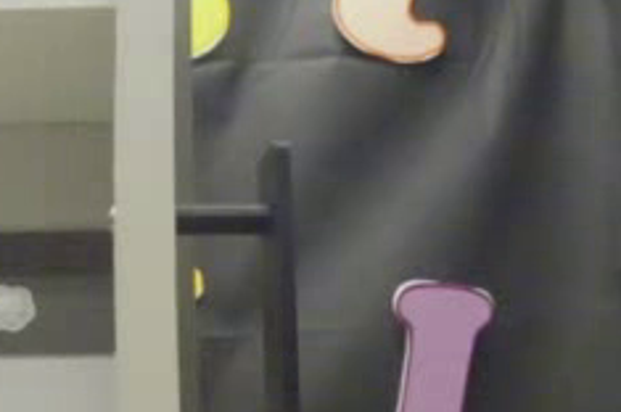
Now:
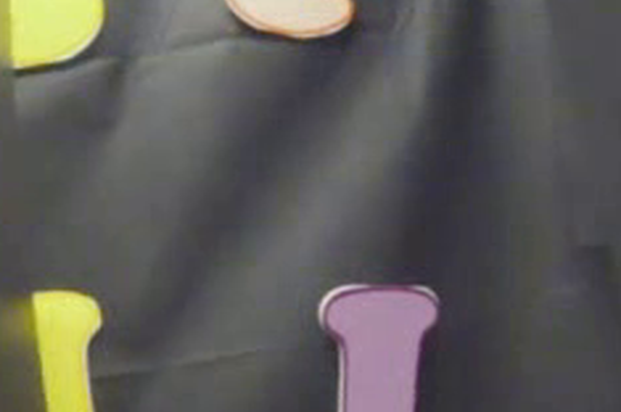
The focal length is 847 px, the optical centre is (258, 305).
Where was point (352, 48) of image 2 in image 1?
[441, 75]
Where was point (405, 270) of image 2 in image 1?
[468, 273]
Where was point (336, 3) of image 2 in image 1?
[431, 34]
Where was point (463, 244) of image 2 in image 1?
[520, 254]
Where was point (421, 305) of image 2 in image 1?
[479, 304]
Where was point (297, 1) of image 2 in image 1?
[397, 29]
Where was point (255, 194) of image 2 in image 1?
[347, 194]
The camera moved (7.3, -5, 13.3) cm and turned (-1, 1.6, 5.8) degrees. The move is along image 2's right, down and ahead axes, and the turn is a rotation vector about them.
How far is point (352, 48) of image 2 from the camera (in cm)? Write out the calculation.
Match in image 1: (441, 75)
Lens distortion: too large to triangulate
Depth ≈ 101.7 cm
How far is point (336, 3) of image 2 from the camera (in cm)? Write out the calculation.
Match in image 1: (431, 34)
Lens distortion: too large to triangulate
Depth ≈ 101.1 cm
